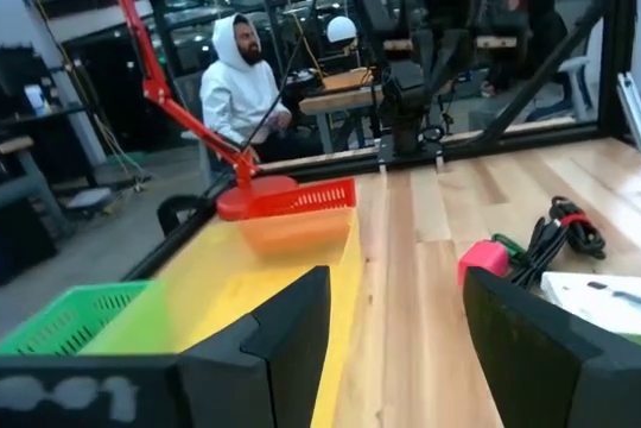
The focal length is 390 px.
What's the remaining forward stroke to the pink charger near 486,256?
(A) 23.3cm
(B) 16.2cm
(A) 23.3cm
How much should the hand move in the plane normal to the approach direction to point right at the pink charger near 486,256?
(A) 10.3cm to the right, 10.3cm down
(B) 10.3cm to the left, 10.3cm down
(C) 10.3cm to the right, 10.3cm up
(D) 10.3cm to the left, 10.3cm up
(A) 10.3cm to the right, 10.3cm down
